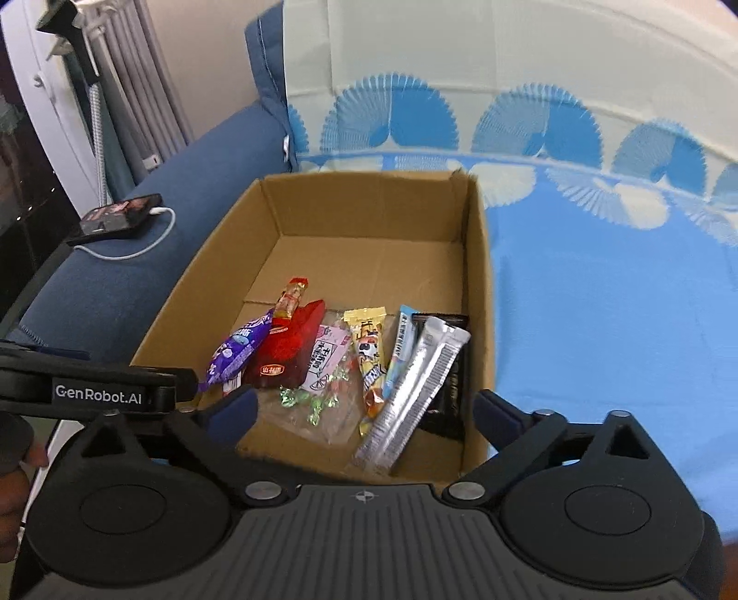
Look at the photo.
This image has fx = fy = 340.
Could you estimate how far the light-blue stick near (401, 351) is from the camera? about 31.6cm
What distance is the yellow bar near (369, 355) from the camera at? about 30.2cm
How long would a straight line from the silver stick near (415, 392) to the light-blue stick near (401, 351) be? about 5.3cm
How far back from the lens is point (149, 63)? about 65.8cm
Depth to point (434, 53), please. about 49.3cm
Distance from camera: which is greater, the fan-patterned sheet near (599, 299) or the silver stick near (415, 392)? the fan-patterned sheet
